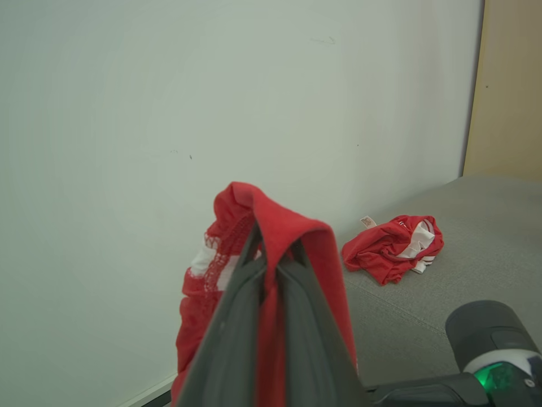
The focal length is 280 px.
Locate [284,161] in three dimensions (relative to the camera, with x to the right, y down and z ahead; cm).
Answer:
(3.7, -11.1, 74.5)

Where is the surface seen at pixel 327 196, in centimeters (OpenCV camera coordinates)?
(18.5, -1.9, 88.4)

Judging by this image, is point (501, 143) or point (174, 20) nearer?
point (174, 20)

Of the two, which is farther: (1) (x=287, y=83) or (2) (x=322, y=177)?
(2) (x=322, y=177)

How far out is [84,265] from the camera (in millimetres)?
498

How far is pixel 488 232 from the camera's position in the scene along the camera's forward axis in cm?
64.9

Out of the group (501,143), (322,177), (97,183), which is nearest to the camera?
(97,183)

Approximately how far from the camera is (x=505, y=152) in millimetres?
1160

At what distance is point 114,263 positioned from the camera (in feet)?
1.735

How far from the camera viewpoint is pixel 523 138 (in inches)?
42.84

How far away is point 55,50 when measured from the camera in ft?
1.365

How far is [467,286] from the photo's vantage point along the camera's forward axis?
493 mm

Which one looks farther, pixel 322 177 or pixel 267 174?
pixel 322 177

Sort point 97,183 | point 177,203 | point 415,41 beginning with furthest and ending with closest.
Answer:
1. point 415,41
2. point 177,203
3. point 97,183

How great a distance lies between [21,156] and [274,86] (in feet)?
1.719

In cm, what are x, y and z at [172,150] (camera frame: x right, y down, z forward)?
(-20.0, -10.8, 56.0)

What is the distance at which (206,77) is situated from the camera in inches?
22.54

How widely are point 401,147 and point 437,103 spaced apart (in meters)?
0.329

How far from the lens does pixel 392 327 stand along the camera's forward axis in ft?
1.621

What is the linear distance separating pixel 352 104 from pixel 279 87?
0.960ft

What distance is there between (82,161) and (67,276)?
0.697ft

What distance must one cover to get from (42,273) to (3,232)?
0.094 metres

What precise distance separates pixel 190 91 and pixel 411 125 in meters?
0.927
